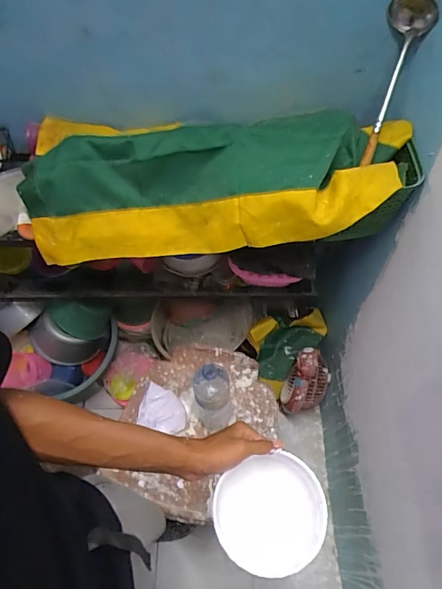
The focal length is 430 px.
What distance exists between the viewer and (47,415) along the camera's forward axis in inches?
19.46

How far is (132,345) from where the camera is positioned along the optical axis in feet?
5.051

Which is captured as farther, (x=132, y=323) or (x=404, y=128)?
(x=132, y=323)

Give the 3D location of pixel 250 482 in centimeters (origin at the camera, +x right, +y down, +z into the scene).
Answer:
(3.8, 24.8, 56.3)

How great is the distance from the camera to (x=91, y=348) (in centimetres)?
137.4

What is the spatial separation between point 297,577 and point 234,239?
3.385ft

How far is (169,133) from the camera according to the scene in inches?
34.68

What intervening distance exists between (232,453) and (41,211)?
2.186 ft

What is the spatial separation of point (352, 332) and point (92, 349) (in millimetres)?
806

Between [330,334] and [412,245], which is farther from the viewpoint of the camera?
[330,334]

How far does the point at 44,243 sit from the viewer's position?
947 millimetres

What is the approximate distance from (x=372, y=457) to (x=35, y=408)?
3.051 feet

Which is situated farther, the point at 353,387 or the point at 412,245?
the point at 353,387

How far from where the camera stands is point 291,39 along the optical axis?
997mm

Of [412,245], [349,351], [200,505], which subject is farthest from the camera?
[349,351]

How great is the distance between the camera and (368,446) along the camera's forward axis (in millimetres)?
1143

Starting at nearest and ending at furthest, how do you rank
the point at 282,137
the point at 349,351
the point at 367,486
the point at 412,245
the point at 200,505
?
1. the point at 282,137
2. the point at 412,245
3. the point at 200,505
4. the point at 367,486
5. the point at 349,351

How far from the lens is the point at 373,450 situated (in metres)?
1.128

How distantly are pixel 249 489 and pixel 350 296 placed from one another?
720 millimetres

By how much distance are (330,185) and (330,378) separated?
31.07 inches

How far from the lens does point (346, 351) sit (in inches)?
48.89

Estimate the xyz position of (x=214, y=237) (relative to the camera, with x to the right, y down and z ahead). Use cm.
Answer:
(-1.3, -11.9, 88.8)

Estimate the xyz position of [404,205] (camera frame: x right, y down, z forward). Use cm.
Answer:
(36.8, -18.0, 85.7)
